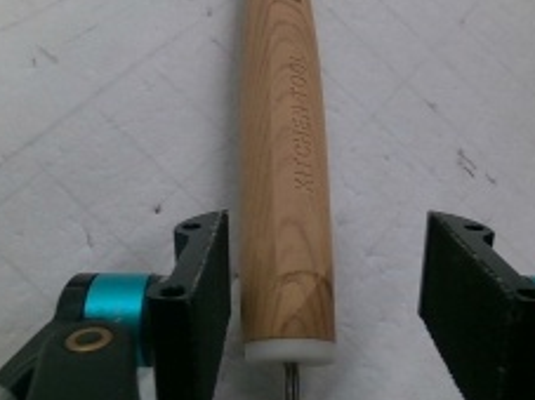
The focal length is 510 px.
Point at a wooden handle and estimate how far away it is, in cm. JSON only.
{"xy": [286, 252], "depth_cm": 10.7}
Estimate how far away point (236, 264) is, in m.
0.114
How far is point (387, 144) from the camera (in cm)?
15.2
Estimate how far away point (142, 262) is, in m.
0.119
